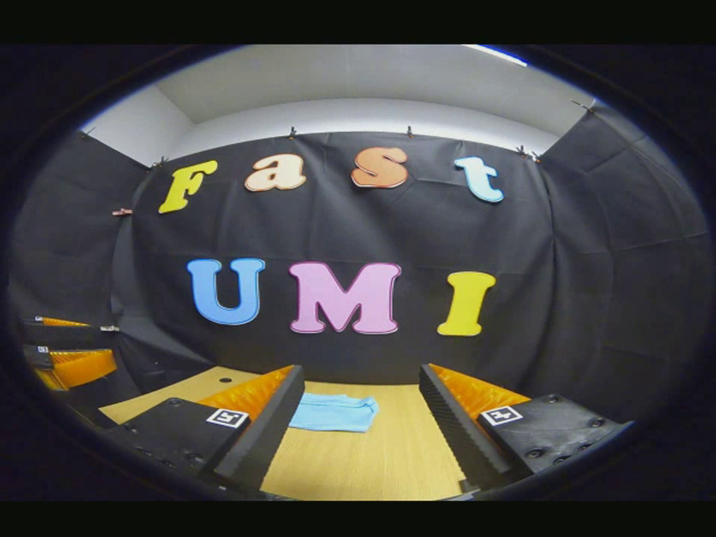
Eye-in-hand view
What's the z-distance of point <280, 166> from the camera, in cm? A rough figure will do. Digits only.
76

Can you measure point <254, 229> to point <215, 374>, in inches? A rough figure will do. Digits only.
29

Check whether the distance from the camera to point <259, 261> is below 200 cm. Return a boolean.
True

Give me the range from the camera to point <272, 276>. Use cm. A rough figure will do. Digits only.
76

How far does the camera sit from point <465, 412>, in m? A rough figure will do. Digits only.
0.07

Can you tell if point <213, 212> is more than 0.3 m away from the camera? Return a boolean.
True

